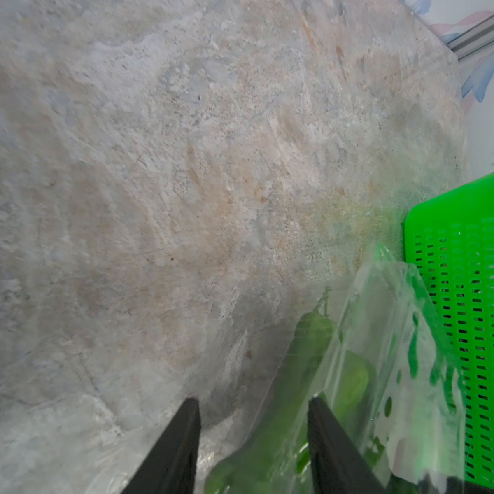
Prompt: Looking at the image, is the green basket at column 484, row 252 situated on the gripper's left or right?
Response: Right.

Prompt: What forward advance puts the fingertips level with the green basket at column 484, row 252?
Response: 0.141m.

